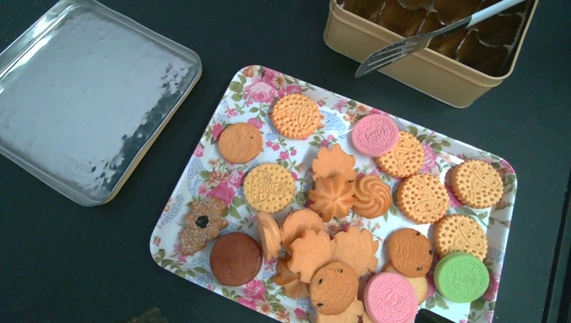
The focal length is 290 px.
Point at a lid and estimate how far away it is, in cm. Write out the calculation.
Pixel: (97, 77)
Endpoints: (29, 171), (130, 19)
Size in pixels = sqrt((130 - 29)^2 + (171 - 19)^2) = 182 px
Real size ≈ 18.7 cm
Depth = focal length * real size / size in pixels = 290 * 18.7 / 182 = 29.8 cm
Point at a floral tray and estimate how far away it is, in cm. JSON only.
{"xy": [213, 176], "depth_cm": 27.9}
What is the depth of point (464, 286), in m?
0.249
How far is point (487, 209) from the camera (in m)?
0.282
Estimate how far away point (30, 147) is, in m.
0.283
